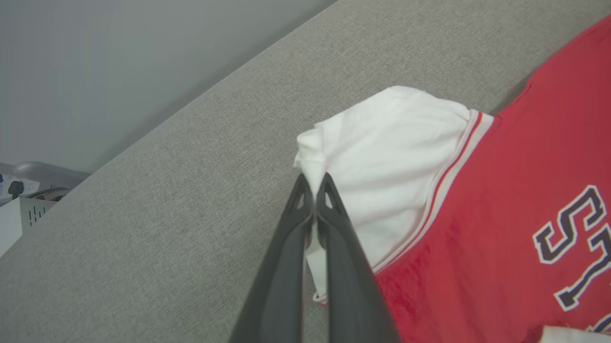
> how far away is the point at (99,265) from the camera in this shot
About 7.4 inches.
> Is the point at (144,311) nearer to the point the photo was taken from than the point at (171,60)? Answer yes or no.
Yes.
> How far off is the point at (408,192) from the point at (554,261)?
About 4.6 inches.
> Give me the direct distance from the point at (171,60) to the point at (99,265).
About 13.0 inches.
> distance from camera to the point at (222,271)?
About 6.8 inches.
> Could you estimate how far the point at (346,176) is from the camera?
About 5.4 inches.
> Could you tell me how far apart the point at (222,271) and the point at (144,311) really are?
About 2.7 inches.
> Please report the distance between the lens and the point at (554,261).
About 5.9 inches.
